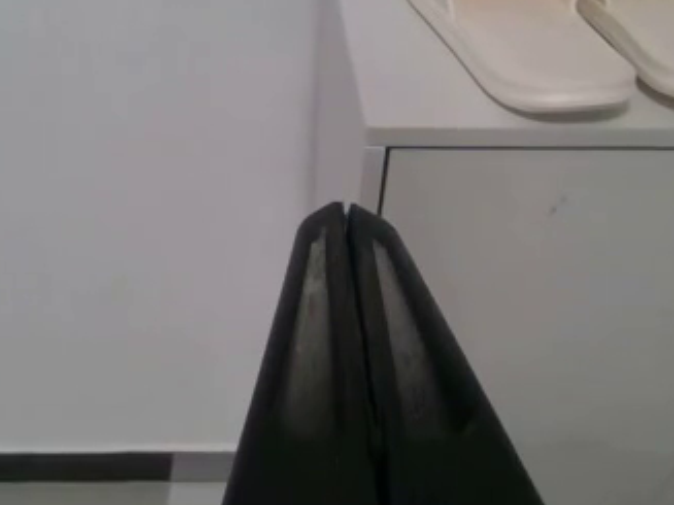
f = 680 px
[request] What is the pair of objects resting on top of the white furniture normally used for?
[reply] They are normally worn on the feet as casual footwear.
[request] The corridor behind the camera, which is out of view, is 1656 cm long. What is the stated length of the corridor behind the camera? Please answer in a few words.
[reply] 1656 cm
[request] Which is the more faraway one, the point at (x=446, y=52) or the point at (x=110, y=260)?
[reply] The point at (x=110, y=260), by depth.
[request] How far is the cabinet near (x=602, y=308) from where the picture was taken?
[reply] The depth is 32.8 cm.
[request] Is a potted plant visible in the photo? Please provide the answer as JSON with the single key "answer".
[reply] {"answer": "no"}
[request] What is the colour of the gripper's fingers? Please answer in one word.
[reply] Black
